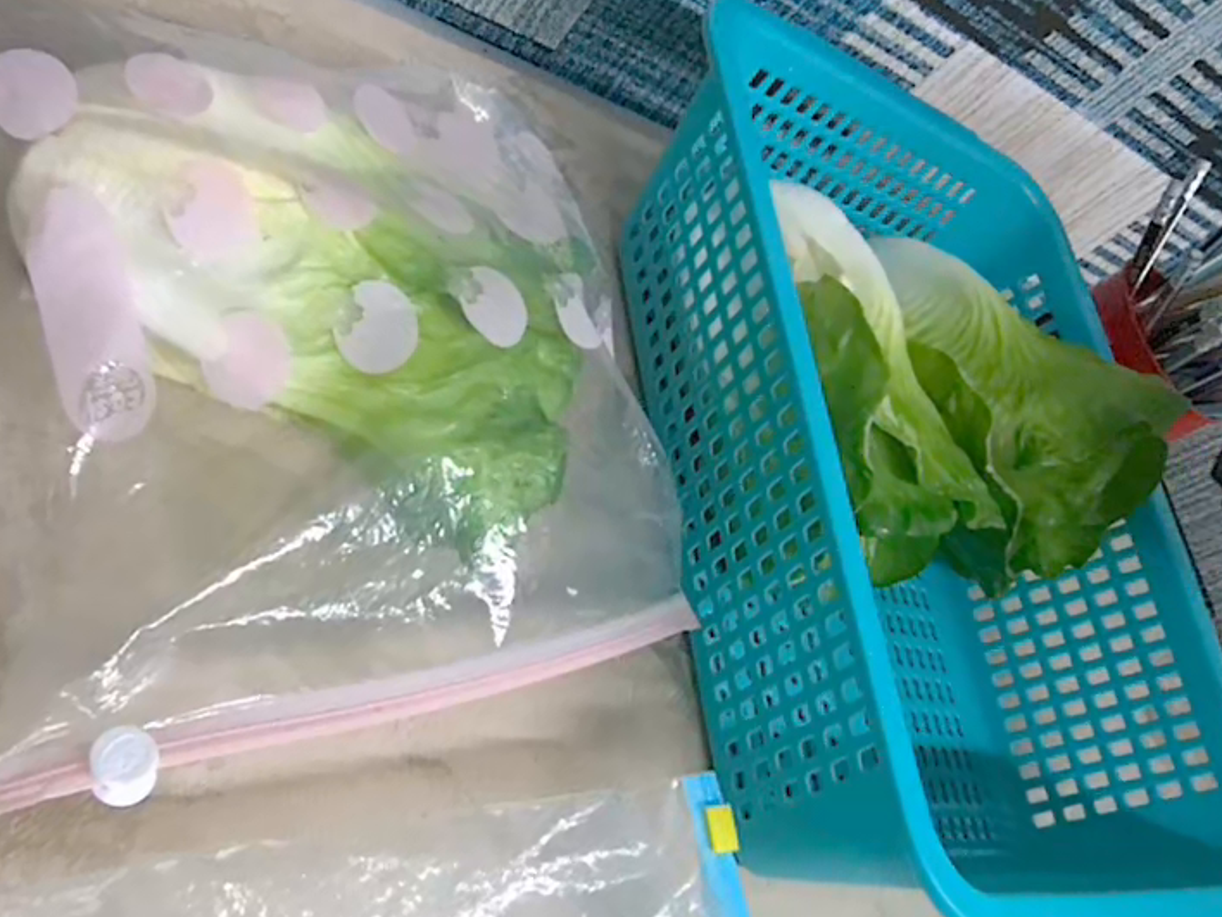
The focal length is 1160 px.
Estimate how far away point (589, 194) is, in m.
0.538
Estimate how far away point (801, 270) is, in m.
0.473
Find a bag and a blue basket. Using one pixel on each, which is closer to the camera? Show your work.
Bag: pixel (320, 477), depth: about 33.3 cm
Blue basket: pixel (998, 750), depth: about 55.9 cm
Depths: 33.3 < 55.9
Answer: bag
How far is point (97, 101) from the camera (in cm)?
31.6
